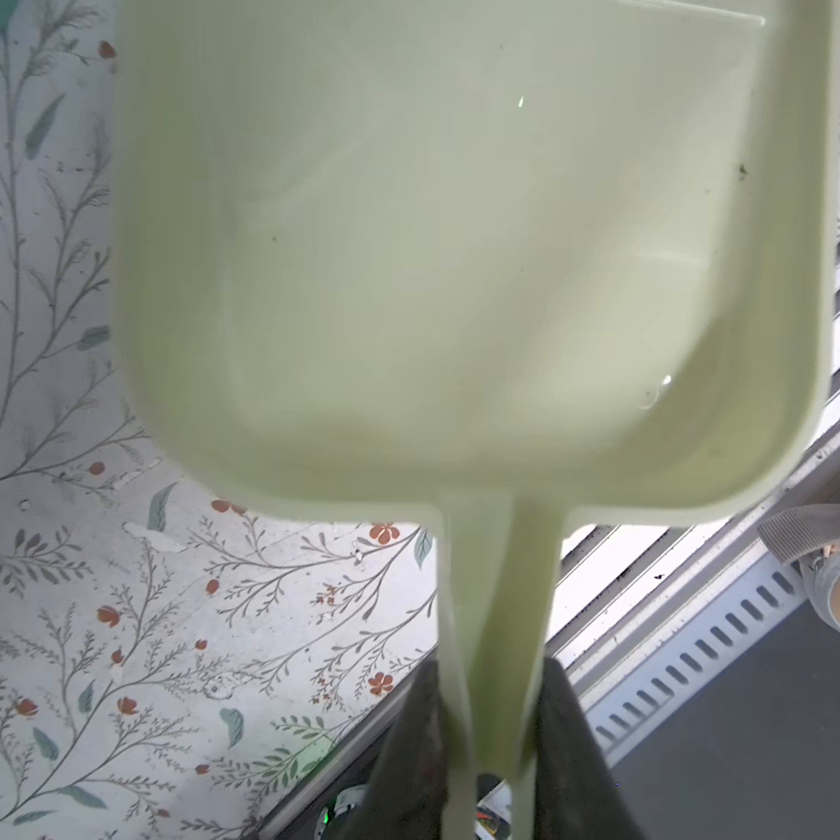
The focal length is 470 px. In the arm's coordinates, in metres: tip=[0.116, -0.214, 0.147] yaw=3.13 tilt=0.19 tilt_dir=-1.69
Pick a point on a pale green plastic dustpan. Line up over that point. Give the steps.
Pale green plastic dustpan: at (474, 232)
Going straight down, the gripper lands at: (484, 690)
Error right in the image ~ -0.002 m
Error up in the image ~ 0.083 m
Image right, in the arm's axes = (cos(yaw), sin(yaw)) = (cos(3.13), sin(3.13)) = (-1.000, 0.012)
Image up, in the arm's axes = (-sin(yaw), cos(yaw)) = (-0.012, -1.000)
Move = error right * image right + error up * image up = -0.002 * (-1.000, 0.012) + 0.083 * (-0.012, -1.000) = (0.001, -0.083) m
Target = tip + move = (0.116, -0.214) + (0.001, -0.083) = (0.117, -0.297) m
Distance to move = sqrt(0.001**2 + (-0.083)**2) = 0.083 m
Already lined up (within 0.02 m)? 0.083 >= 0.02, so no
